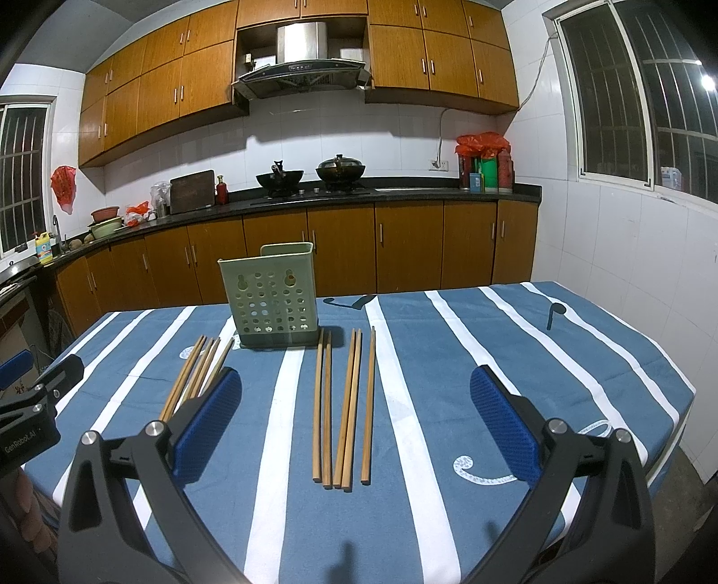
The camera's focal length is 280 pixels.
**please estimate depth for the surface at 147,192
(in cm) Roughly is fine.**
180 cm.

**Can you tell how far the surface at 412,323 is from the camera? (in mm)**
468 mm.

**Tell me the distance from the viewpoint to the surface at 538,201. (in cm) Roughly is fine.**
156 cm.

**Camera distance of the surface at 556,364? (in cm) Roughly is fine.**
32 cm.

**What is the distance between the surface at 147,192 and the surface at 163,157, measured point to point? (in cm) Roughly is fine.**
35 cm.

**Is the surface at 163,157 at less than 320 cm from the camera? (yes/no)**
Yes.

